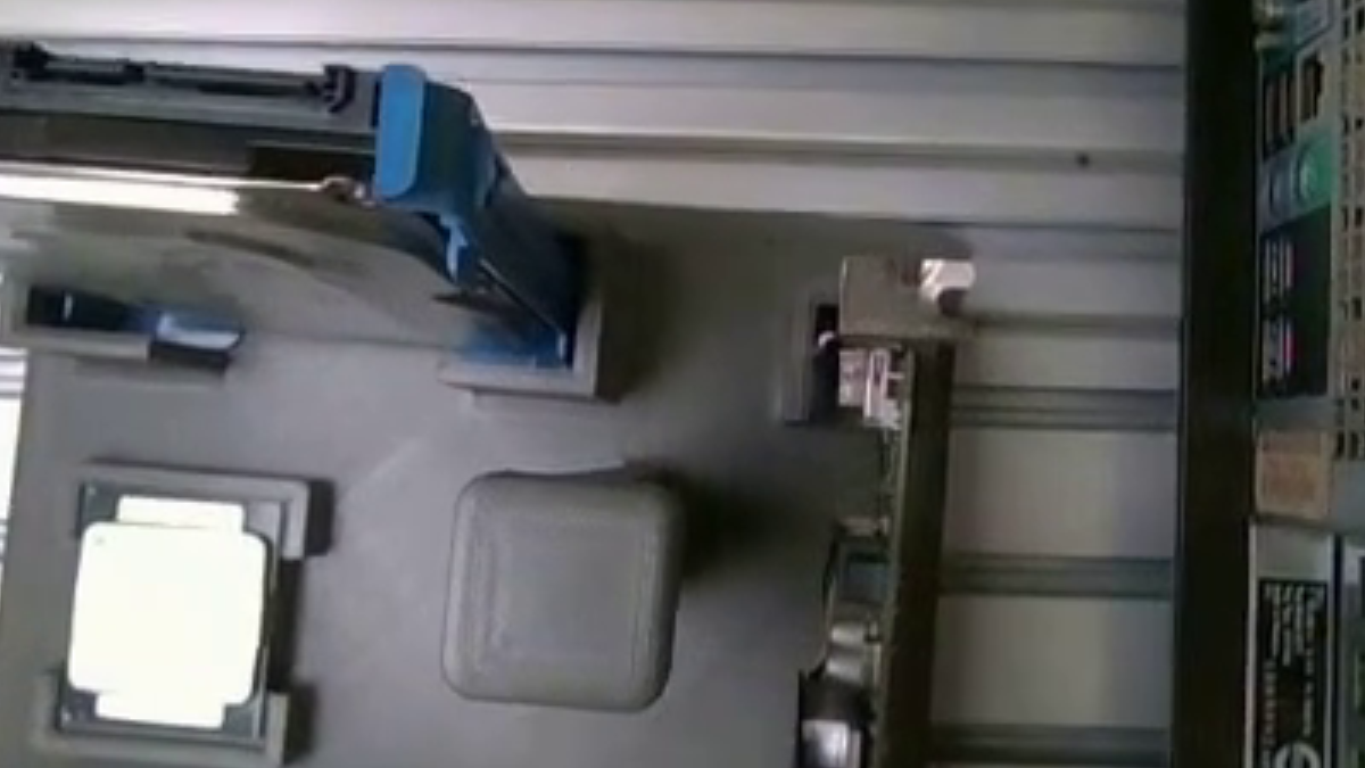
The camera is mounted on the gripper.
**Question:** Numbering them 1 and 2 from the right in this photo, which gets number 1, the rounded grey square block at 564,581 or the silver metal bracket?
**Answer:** the silver metal bracket

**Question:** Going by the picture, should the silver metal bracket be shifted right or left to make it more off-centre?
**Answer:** right

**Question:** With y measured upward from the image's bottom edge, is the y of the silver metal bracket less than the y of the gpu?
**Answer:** no

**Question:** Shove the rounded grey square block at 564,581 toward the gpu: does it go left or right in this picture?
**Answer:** right

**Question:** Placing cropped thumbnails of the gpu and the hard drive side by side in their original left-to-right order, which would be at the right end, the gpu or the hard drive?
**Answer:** the gpu

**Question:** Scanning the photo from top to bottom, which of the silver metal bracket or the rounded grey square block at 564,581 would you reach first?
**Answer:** the silver metal bracket

